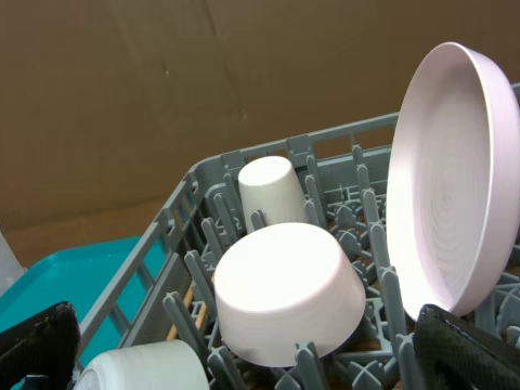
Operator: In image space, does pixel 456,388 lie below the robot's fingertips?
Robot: Yes.
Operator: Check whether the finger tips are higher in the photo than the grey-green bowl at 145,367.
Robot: Yes.
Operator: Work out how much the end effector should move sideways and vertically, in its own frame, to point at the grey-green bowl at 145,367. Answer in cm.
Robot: Go 5 cm to the left and 10 cm down.
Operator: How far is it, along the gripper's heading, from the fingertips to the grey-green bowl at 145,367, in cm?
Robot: I'd say 6 cm.
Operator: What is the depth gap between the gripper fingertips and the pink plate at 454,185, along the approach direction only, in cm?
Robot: I'd say 16 cm.
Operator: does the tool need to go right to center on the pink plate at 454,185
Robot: Yes
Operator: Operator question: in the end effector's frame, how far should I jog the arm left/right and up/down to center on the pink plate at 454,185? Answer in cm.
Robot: The alignment correction needed for the pink plate at 454,185 in the gripper's frame is 15 cm to the right and 3 cm down.
